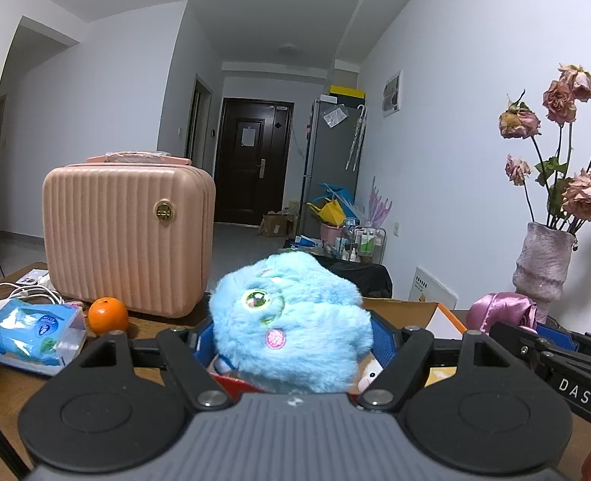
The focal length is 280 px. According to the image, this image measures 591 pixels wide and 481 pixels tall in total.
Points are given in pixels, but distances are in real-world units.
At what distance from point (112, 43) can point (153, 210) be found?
3.061m

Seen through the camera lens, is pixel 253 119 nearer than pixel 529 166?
No

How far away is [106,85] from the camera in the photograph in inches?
81.04

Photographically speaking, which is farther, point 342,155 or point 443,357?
point 342,155

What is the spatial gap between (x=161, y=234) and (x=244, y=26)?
3.396 m

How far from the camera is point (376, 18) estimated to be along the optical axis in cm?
193.4

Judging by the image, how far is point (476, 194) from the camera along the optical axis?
0.980 meters

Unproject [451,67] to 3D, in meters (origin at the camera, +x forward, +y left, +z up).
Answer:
(1.100, -0.798, 0.888)

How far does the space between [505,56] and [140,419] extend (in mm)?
1293

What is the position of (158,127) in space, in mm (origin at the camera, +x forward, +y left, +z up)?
(2243, 1256, 1037)

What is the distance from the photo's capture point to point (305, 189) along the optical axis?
9.636 ft

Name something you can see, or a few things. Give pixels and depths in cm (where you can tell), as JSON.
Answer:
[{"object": "cardboard box", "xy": [428, 318], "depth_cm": 43.6}, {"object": "pink ribbed case", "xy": [127, 237], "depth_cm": 35.9}, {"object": "blue tissue pack", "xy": [30, 335]}]

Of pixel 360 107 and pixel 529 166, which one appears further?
pixel 360 107

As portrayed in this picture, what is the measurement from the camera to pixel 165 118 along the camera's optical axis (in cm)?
233.4

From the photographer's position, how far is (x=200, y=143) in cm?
360.2

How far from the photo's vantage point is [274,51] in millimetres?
3363

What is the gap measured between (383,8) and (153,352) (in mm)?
2720

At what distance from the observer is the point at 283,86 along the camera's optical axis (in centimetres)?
414.0
